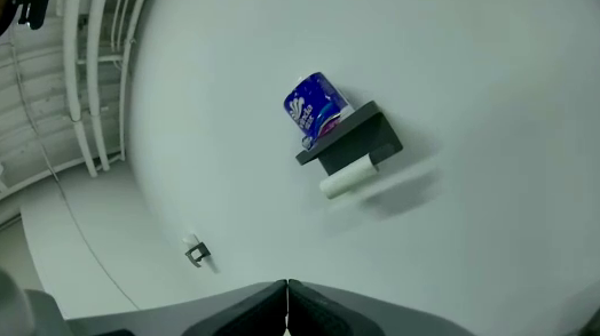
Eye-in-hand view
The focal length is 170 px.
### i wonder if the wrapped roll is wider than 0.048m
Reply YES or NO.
YES

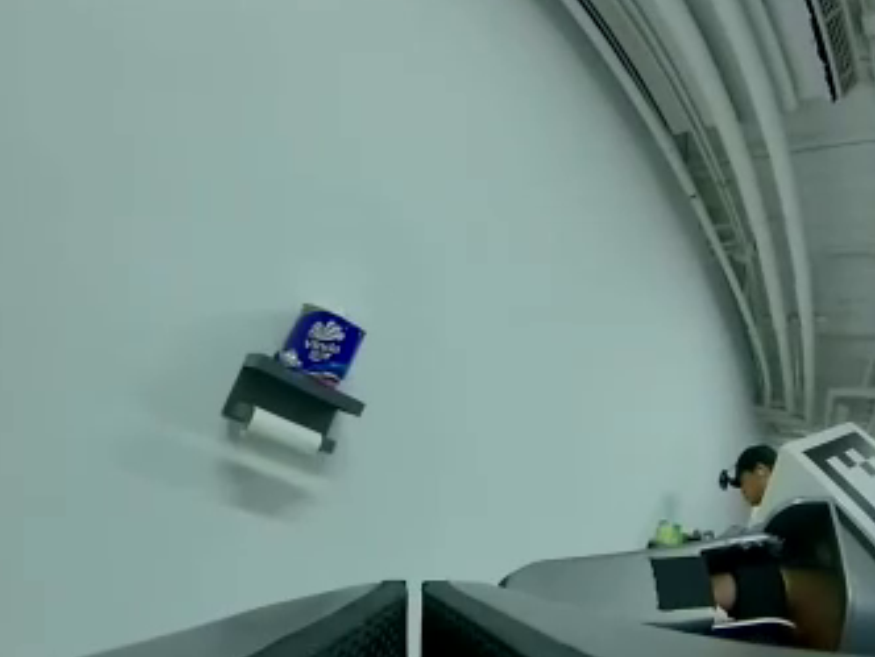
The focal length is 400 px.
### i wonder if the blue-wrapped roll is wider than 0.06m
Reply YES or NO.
YES

